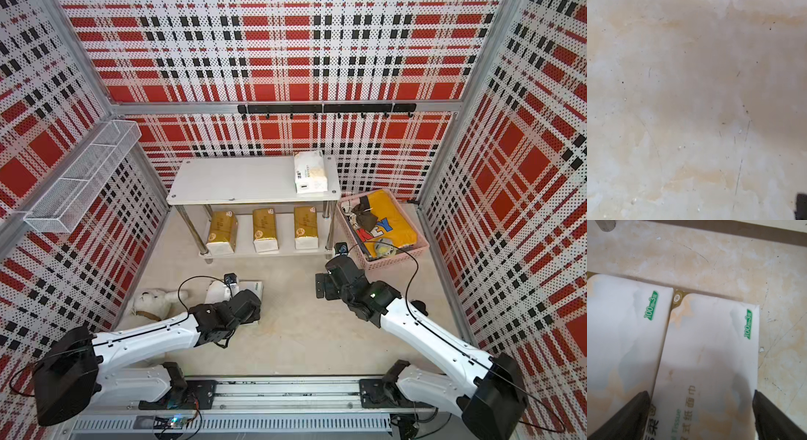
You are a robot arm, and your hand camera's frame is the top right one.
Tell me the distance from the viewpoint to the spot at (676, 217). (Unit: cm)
26.3 cm
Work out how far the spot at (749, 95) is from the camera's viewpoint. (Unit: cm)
27.8 cm
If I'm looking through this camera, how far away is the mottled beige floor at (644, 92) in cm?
27.6 cm
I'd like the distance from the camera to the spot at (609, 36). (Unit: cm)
28.2 cm
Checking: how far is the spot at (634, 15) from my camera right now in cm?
28.5 cm
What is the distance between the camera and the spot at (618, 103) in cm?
27.4 cm
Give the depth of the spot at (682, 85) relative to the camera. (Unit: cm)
27.8 cm
